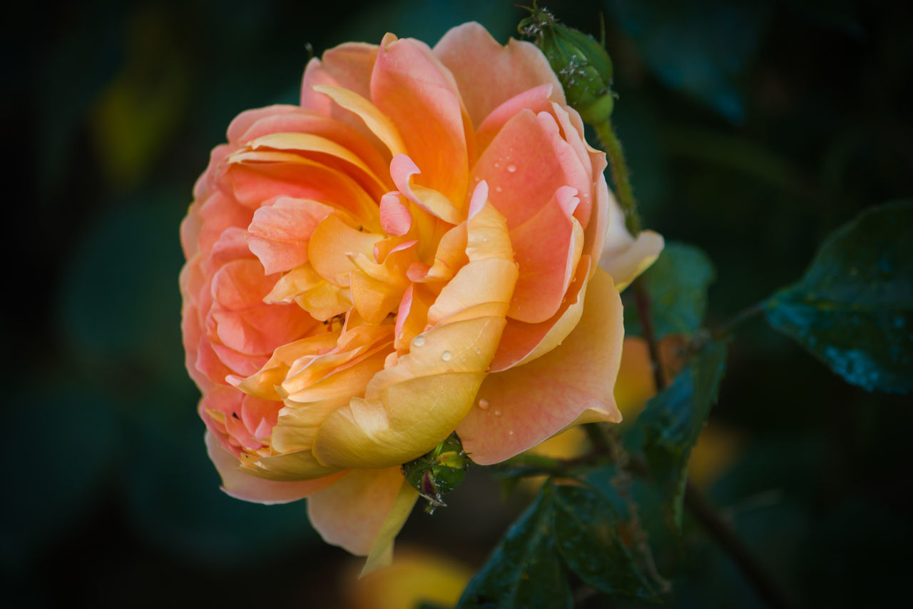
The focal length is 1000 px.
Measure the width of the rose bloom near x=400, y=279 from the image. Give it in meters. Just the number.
0.096
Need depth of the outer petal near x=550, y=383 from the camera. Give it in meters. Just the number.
0.175
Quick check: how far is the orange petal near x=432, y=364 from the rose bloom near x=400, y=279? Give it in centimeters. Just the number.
2.9
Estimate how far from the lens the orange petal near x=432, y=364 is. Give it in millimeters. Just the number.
162
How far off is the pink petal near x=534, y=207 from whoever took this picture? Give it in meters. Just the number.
0.182
